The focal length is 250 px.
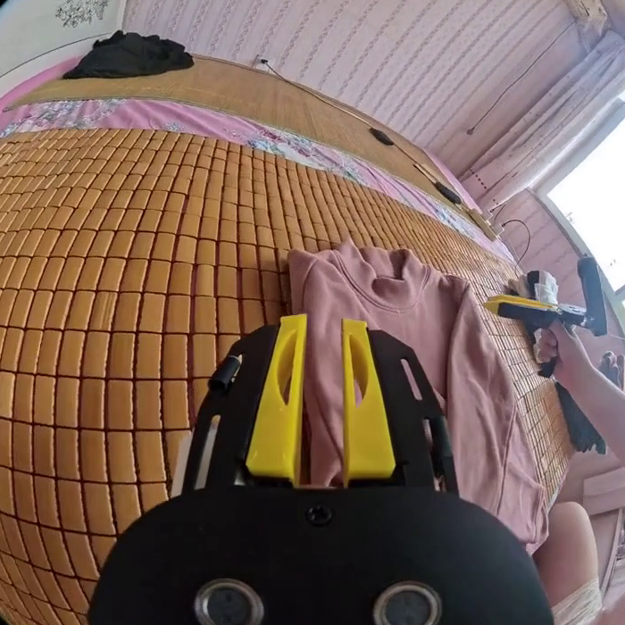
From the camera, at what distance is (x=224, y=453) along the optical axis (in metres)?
0.063

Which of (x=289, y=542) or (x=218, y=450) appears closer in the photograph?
(x=289, y=542)

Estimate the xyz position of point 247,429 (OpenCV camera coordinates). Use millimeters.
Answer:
(-20, 35, 69)

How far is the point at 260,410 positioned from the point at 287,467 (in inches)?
0.83

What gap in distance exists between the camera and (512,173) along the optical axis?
140.7 centimetres

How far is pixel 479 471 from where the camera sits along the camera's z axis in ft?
0.930

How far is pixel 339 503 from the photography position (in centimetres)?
4.7

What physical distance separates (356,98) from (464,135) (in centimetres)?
94.5

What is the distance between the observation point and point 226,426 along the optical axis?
7.0 centimetres

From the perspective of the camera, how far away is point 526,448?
0.341 meters

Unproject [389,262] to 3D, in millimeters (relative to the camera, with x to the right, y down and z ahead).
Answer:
(133, -88, 420)

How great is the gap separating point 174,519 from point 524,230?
238.1cm

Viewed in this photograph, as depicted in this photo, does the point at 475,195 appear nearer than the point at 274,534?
No

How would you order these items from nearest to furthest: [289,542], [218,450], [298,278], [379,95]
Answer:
[289,542]
[218,450]
[298,278]
[379,95]

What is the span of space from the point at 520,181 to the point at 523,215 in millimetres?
286

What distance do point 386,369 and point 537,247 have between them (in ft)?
7.341

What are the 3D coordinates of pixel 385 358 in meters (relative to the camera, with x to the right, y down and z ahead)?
(0.028, 0.018, 0.095)

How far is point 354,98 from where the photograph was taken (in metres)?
1.295

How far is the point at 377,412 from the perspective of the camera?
7.4cm

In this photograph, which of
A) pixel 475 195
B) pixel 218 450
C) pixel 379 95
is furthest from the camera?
pixel 475 195

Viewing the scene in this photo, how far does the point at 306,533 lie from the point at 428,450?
4.1 cm

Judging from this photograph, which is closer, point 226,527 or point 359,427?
point 226,527

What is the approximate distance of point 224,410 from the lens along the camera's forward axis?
0.075 meters
